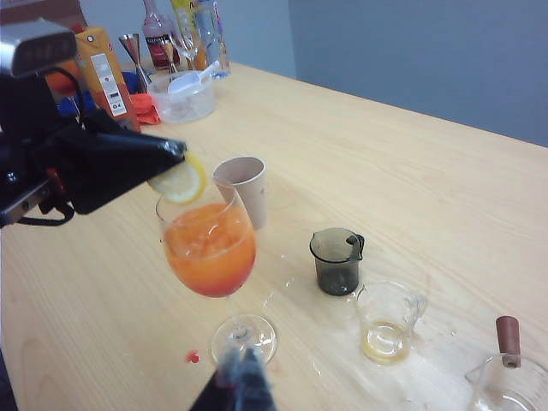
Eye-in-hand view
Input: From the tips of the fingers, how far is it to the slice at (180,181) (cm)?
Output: 22.7 centimetres
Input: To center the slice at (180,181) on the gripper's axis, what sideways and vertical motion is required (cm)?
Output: left 7.3 centimetres; down 6.3 centimetres
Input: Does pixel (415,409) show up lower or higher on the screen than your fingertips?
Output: lower
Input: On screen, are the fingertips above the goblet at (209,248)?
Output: no
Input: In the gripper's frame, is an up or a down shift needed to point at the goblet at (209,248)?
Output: down
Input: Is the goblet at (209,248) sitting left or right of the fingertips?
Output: left
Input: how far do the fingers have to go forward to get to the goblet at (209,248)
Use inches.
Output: 7.1 inches
